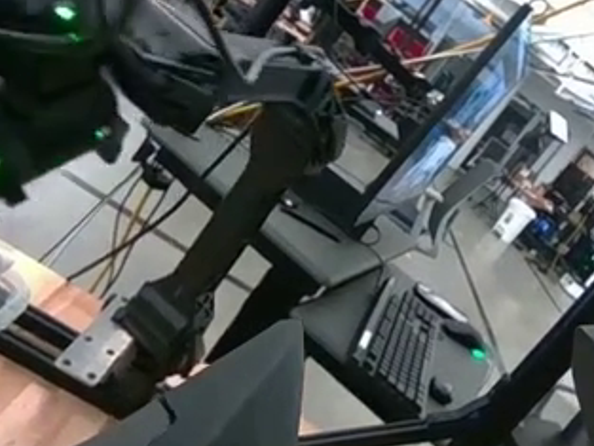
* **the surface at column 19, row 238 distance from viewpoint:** 2.36 metres
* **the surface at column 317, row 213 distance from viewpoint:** 1.25 metres
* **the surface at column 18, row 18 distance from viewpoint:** 0.29 metres
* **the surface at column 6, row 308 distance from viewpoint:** 0.56 metres
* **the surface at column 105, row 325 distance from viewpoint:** 0.77 metres
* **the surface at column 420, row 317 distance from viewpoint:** 1.31 metres
